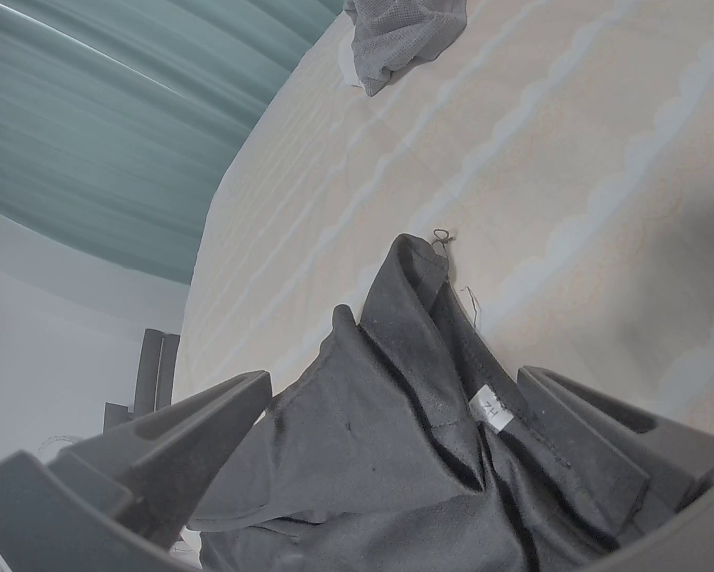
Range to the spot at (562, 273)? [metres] About 0.099 metres
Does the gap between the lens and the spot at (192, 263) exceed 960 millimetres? Yes
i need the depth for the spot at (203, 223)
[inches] About 73.3 inches
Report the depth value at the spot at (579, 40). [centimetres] About 9.0 centimetres
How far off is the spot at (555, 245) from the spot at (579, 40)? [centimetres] About 14.6 centimetres
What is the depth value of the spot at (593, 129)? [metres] About 0.089 metres
